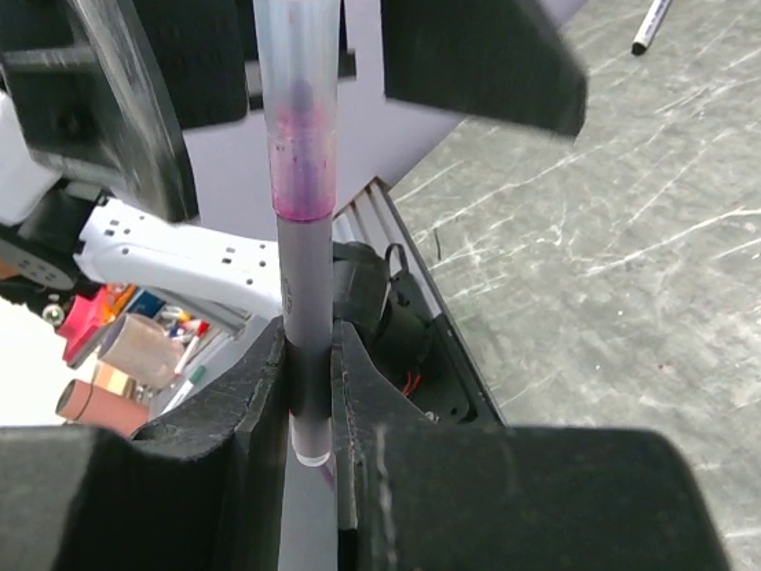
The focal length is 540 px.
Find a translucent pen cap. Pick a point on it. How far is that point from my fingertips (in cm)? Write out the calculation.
Where the fingertips would meet: at (311, 332), depth ≈ 14.9 cm
Translucent pen cap: at (295, 13), depth ≈ 7.8 cm
Ahead = object depth - fingertip depth = 7.8 - 14.9 = -7.1 cm
Right of the fingertips ≈ 0.0 cm
Down from the fingertips ≈ -5.5 cm
Distance = √(ahead² + right² + down²) = √((-7.1)² + 0.0² + (-5.5)²) = 9.0 cm
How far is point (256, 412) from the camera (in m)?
0.08
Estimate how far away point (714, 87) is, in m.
0.43
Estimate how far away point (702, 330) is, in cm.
35.0
